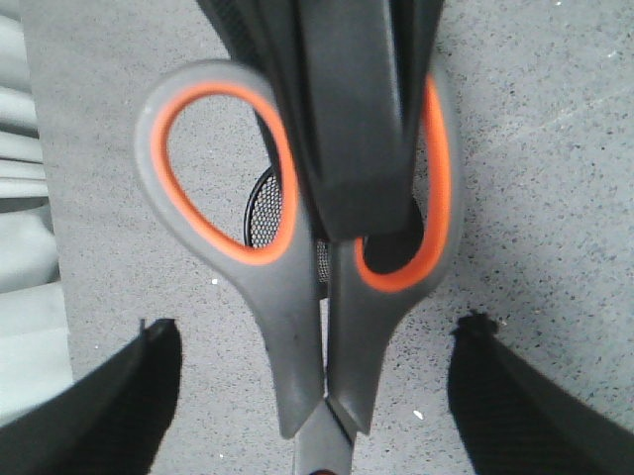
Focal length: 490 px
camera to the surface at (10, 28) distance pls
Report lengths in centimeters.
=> Depth: 65.7 cm.
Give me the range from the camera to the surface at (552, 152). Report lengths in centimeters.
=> That's 30.7 cm.
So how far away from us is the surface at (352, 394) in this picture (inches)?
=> I'd estimate 4.5 in.
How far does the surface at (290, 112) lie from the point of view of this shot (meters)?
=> Roughly 0.086 m from the viewpoint.
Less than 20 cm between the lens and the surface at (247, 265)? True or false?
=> True
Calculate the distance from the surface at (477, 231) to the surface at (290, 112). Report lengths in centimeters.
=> They're about 26.8 cm apart.
